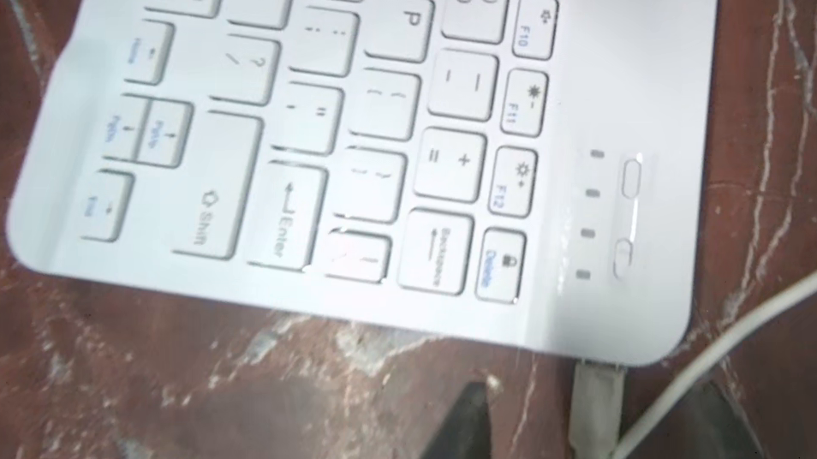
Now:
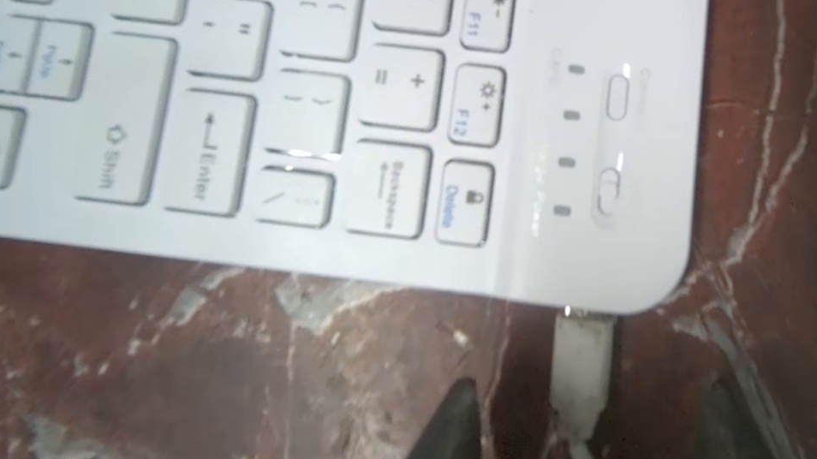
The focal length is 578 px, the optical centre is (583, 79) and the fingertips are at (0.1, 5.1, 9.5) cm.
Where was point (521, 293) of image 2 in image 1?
[546, 345]
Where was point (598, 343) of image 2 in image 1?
[610, 390]
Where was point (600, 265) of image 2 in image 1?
[614, 322]
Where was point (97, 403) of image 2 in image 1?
[180, 431]
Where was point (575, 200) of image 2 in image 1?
[593, 266]
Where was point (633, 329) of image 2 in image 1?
[641, 380]
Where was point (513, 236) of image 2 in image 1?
[541, 295]
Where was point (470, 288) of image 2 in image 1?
[503, 339]
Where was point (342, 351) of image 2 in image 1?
[392, 391]
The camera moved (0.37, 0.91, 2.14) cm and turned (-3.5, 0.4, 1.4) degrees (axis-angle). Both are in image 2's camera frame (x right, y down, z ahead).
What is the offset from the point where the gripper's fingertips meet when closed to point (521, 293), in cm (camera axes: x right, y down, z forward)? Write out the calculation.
Same point in image 1: (546, 345)
Lens distortion: small
With the camera's turn undone = (546, 345) rotated by (3.5, -0.4, -1.4) degrees = (549, 304)
Parallax in x = 549 - 521 = 28 px
Pixels from centre = 549 - 583 = -34 px
Depth = (focal length × move right - pixels from centre × move ahead) / parallax = (578 × 0.37 - (-34) × 2.14) / 28 = (213.86 - (-72.76)) / 28 = 286.62 / 28 = 10.2 cm
Right of the camera ≈ -1.1 cm
Down from the camera ≈ 3.5 cm
From the fingertips = (right, down, depth) - fingertips = (-1.1, 3.5, 10.2) - (0.1, 5.1, 9.5) = (-1.2, -1.6, 0.7) cm
Is that point where the fingertips would close? maybe
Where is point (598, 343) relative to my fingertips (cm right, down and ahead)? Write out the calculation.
Same point in image 1: (610, 390)
Lens distortion: small
With the camera's turn undone = (610, 390) rotated by (3.5, -0.4, -1.4) degrees = (612, 345)
Parallax in x = 612 - 598 = 14 px
Pixels from centre = 612 - 583 = 29 px
Depth = (focal length × move right - pixels from centre × move ahead) / parallax = (578 × 0.37 - 29 × 2.14) / 14 = (213.86 - 62.06) / 14 = 151.8 / 14 = 10.8 cm
Right of the camera ≈ 0.3 cm
Down from the camera ≈ 4.7 cm
From the fingertips = (right, down, depth) - fingertips = (0.3, 4.7, 10.8) - (0.1, 5.1, 9.5) = (0.2, -0.4, 1.3) cm
Is that point where the fingertips would close? maybe
